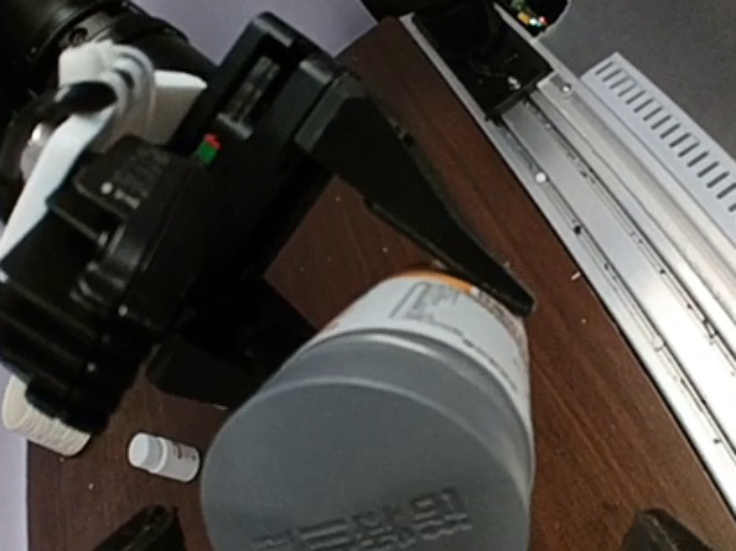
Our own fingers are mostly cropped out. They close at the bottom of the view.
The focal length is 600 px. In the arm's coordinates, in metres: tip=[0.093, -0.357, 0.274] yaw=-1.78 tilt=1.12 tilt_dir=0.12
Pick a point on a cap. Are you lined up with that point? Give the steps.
Cap: at (368, 505)
Where the gripper would land if lowered vertically: (405, 548)
Offset right in the picture ~ 0.007 m (as if seen from straight overhead; perspective puts the point's pixel left of the landing spot)
Offset up in the picture ~ 0.005 m
Picture right, in the arm's axes = (cos(yaw), sin(yaw)) = (cos(-1.78), sin(-1.78)) = (-0.208, -0.978)
Picture up, in the arm's axes = (-sin(yaw), cos(yaw)) = (0.978, -0.208)
Move = offset right * picture right + offset up * picture up = 0.007 * (-0.208, -0.978) + 0.005 * (0.978, -0.208) = (0.003, -0.008) m
Target = tip + move = (0.093, -0.357) + (0.003, -0.008) = (0.096, -0.365) m
Length of the move = sqrt(0.003**2 + (-0.008)**2) = 0.009 m
Lined up (within 0.02 m)? 0.009 < 0.02, so yes
